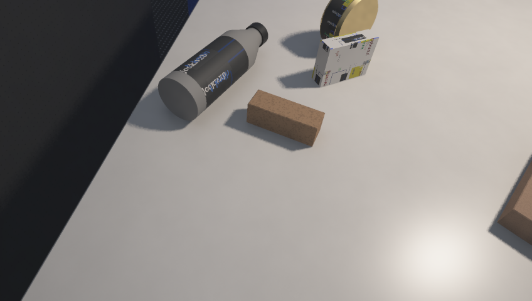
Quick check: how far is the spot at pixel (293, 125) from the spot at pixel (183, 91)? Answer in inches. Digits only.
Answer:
5
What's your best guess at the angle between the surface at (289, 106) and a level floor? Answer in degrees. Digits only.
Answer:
0
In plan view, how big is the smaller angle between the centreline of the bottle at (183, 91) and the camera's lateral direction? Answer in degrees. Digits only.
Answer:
60
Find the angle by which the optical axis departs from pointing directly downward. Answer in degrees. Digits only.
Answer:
41
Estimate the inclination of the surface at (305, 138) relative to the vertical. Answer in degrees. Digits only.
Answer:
0
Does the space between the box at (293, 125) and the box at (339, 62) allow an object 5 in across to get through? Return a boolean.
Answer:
False
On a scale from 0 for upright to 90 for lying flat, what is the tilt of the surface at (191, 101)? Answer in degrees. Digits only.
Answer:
1
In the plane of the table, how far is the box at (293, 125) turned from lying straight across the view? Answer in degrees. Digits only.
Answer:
24
